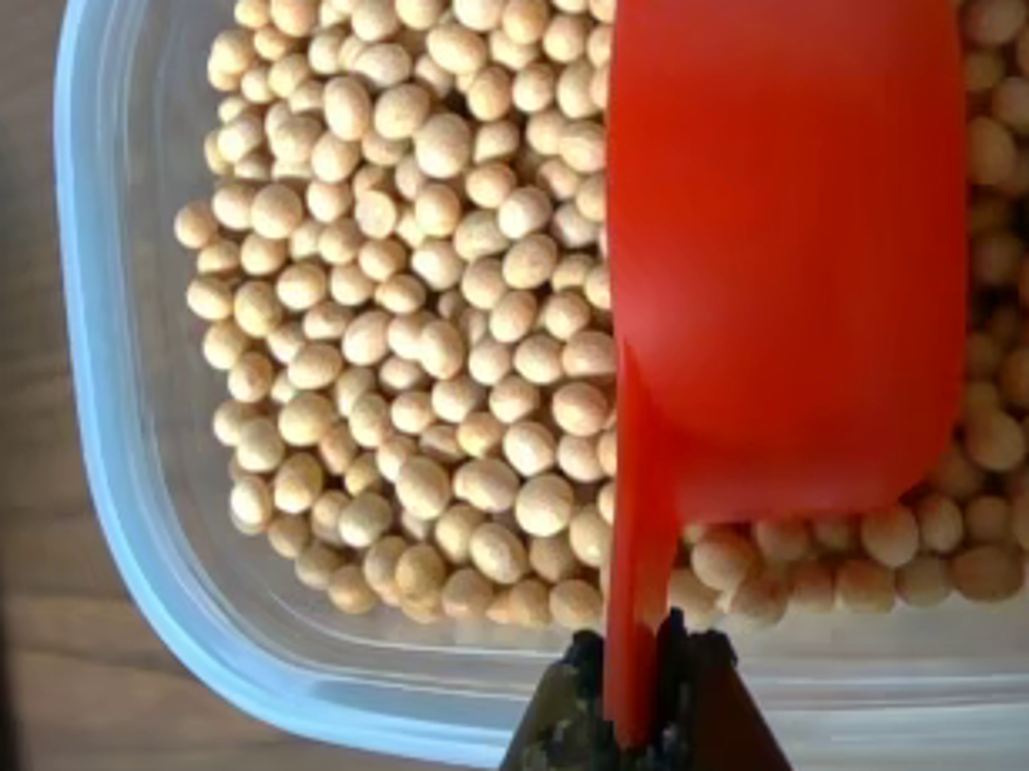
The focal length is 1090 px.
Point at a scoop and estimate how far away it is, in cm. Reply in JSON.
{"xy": [785, 58], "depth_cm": 8.8}
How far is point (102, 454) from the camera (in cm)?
13.8
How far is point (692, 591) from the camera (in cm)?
11.0
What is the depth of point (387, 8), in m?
0.14
